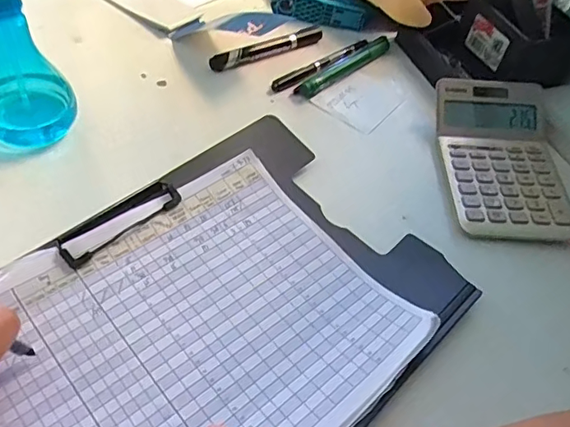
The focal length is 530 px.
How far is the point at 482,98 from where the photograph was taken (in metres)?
0.514

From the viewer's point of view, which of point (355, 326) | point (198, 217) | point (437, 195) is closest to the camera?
point (355, 326)

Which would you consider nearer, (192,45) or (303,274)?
(303,274)

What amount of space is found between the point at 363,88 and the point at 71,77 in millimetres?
291

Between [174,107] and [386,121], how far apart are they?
0.207m

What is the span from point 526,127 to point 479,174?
0.080 m

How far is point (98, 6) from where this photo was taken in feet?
1.889

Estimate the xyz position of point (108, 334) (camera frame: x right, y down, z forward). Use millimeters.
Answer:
(-116, 80, 347)

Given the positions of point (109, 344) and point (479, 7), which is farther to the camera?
point (479, 7)

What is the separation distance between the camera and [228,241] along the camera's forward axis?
0.405 metres

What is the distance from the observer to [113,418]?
315mm

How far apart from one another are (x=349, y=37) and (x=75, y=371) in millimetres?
462

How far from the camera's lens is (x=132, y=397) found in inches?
12.79

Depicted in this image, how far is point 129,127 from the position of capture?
477mm

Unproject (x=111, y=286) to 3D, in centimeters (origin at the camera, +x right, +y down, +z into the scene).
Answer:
(-12.1, 5.1, 36.7)

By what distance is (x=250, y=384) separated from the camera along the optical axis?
339 millimetres

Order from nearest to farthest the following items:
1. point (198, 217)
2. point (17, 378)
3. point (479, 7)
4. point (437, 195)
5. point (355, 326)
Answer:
point (17, 378) < point (355, 326) < point (198, 217) < point (437, 195) < point (479, 7)

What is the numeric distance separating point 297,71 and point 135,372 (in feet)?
1.127

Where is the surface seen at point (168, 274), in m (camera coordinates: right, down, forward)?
(-0.084, 0.044, 0.380)

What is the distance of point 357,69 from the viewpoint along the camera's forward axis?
0.566 m

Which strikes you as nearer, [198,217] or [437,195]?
[198,217]

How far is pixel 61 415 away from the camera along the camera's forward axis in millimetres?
312

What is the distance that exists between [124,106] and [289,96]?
0.159m
